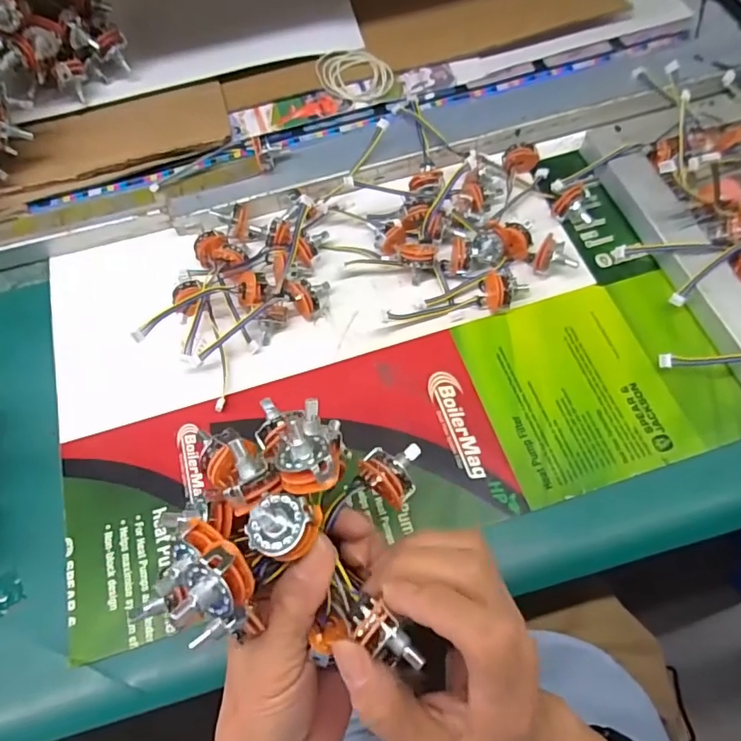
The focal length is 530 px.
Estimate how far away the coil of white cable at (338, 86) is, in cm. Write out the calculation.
Edges: (317, 76), (394, 76)
True size ≈ 6.6 cm
Size in pixels = 394 − 317 = 77 px
Distance = focal length × true size ÷ size in pixels = 530 × 6.6 ÷ 77 = 45.4 cm
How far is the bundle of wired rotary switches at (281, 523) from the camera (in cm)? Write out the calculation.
Edges: (132, 617), (394, 617)
True size ≈ 10.9 cm
Size in pixels = 394 − 132 = 262 px
Distance = focal length × true size ÷ size in pixels = 530 × 10.9 ÷ 262 = 22.0 cm
